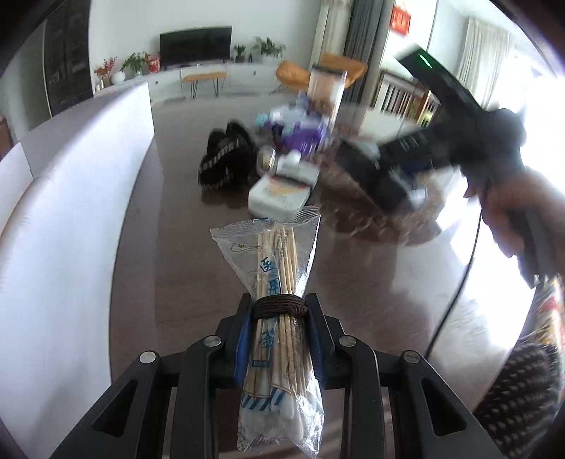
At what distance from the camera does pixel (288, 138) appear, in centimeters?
Around 28 centimeters.
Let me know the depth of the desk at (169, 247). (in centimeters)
It's 17 centimeters away.
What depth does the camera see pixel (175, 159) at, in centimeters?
I'd estimate 25 centimeters.
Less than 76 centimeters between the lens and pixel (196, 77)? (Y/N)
N.
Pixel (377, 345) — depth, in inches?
Around 5 inches.
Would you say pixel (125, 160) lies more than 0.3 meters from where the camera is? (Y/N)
N.
